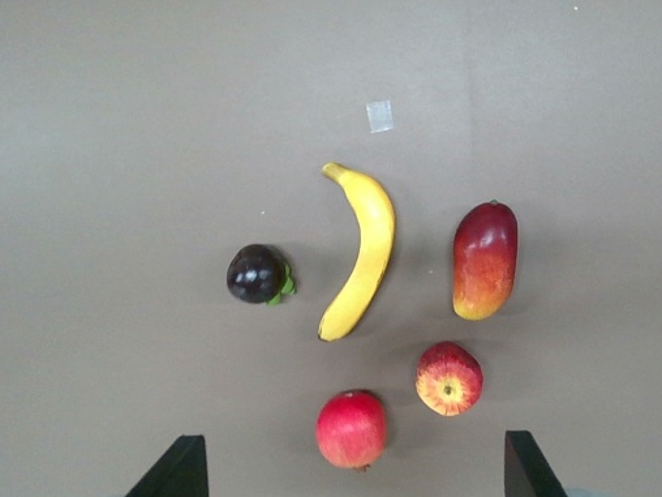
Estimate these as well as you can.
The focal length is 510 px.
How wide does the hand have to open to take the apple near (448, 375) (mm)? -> 71 mm
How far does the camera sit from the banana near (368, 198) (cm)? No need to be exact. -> 50 cm
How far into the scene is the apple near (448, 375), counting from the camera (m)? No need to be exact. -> 0.51 m
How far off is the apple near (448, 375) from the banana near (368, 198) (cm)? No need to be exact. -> 19 cm
